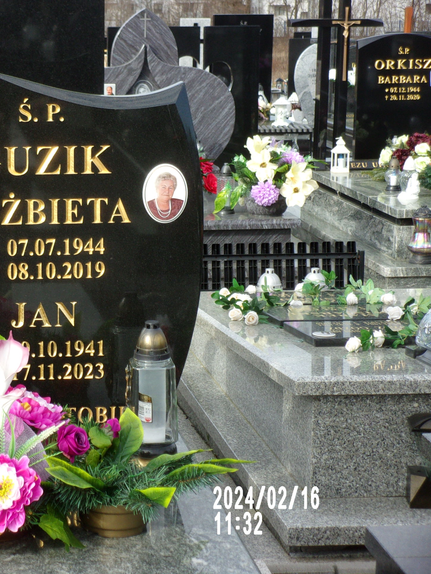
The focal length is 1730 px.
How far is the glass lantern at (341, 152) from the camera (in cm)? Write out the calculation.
Endpoints: (341, 136), (339, 173)
Actual size ~ 21.0 cm
Apparent size = sqrt((341 - 339)**2 + (173 - 136)**2) = 37 px
Distance from the camera = focal length * actual size / apparent size = 1730 * 21.0 / 37 = 981.9 cm
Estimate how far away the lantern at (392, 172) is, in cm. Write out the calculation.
Endpoints: (392, 156), (392, 191)
Actual size ~ 18.4 cm
Apparent size = 191 - 156 = 35 px
Distance from the camera = focal length * actual size / apparent size = 1730 * 18.4 / 35 = 909.5 cm
